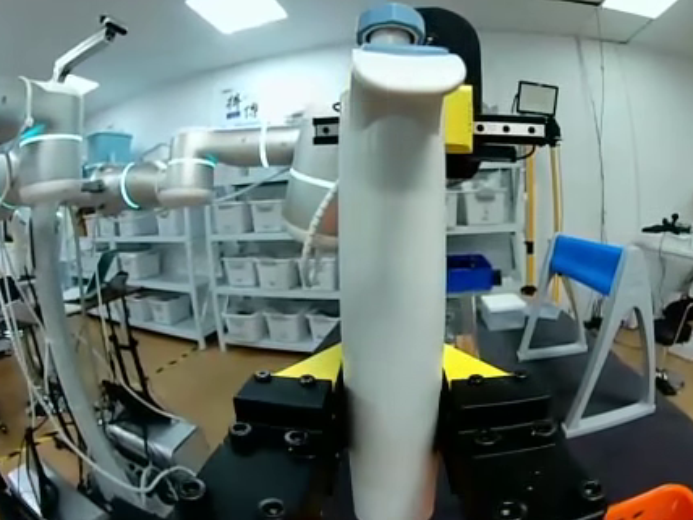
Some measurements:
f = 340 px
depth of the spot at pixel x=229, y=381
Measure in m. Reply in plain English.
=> The distance between the lens and the spot at pixel x=229, y=381 is 2.164 metres.
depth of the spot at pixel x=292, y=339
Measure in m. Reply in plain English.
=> The distance between the lens and the spot at pixel x=292, y=339 is 2.540 metres.
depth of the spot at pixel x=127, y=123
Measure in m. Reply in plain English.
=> The distance between the lens and the spot at pixel x=127, y=123 is 3.332 metres.
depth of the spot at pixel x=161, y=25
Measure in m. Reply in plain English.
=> The distance between the lens and the spot at pixel x=161, y=25 is 1.963 metres.
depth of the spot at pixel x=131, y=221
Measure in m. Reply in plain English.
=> The distance between the lens and the spot at pixel x=131, y=221 is 2.823 metres.
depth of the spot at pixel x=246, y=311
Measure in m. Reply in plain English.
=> The distance between the lens and the spot at pixel x=246, y=311 is 2.835 metres.
